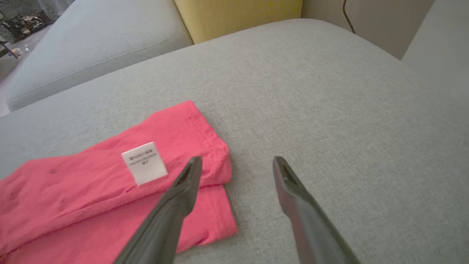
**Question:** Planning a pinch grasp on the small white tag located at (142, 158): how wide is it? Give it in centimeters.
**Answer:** Approx. 3 centimeters

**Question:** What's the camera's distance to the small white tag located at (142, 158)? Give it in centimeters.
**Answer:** Approx. 15 centimeters

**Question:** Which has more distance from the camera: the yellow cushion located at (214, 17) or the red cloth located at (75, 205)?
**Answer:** The yellow cushion

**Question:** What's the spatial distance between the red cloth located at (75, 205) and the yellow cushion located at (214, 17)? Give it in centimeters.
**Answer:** Approx. 47 centimeters

